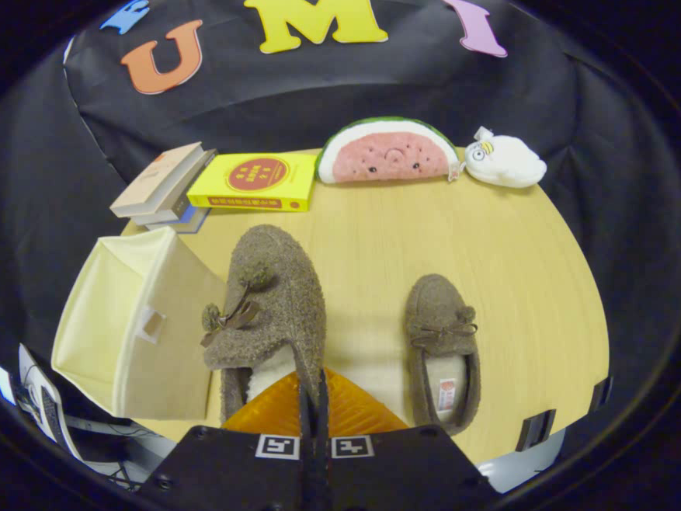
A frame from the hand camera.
**Question:** the depth at the table at (x=518, y=285) (inches)?
**Answer:** 13.0 inches.

**Question:** From the camera, how far is the point at (x=140, y=133) (inches)?
**Answer:** 23.0 inches.

**Question:** From the camera's point of view, is the point at (x=160, y=114) more than 50 inches away? Write 1 for yes and 0 for no.
**Answer:** 0

**Question:** Distance of the point at (x=140, y=133) relative to the table at (x=518, y=285) (inches)?
**Answer:** 47.4 inches.

**Question:** quick check: the point at (x=272, y=172) or the point at (x=141, y=328) closer to cam?
**Answer:** The point at (x=141, y=328).

